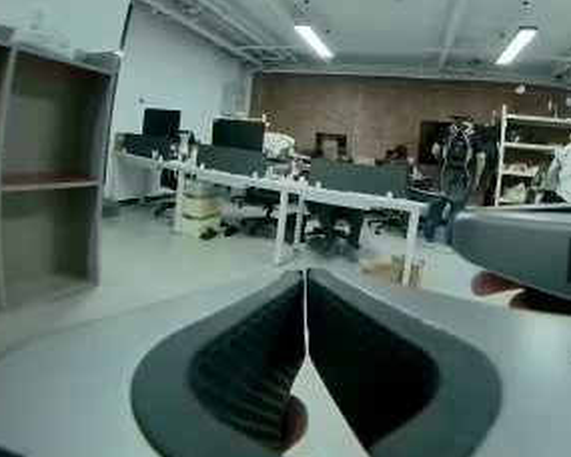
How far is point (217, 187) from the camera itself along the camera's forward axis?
332.5cm

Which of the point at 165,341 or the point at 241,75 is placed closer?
the point at 165,341

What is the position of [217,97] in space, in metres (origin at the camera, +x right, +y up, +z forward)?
(-1.214, 2.202, 4.791)

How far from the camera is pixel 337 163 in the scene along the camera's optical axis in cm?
244.2

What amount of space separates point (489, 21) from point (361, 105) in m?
2.296

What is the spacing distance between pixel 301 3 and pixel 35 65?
336.0cm

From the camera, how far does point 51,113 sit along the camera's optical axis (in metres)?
0.607

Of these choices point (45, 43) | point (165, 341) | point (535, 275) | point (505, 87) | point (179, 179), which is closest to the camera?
point (165, 341)

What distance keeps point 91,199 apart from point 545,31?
15.138ft

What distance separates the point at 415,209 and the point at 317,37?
245.3 centimetres

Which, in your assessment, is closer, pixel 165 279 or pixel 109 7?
pixel 109 7

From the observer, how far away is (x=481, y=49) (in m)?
3.349

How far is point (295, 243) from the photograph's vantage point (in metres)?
3.270

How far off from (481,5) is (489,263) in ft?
12.161

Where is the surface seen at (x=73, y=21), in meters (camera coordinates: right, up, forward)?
(-0.557, 0.474, 0.548)

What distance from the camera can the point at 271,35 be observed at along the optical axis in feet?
12.836

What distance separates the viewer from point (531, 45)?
2869 mm

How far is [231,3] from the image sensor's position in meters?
2.895

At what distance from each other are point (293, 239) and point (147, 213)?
185.6 centimetres

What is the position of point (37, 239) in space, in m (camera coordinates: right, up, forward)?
(-0.625, -0.071, 0.679)

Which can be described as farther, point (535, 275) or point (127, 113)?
point (127, 113)

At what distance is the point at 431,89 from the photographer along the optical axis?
4.056 meters

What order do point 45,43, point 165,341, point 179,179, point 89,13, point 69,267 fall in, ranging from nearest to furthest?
1. point 165,341
2. point 45,43
3. point 89,13
4. point 69,267
5. point 179,179
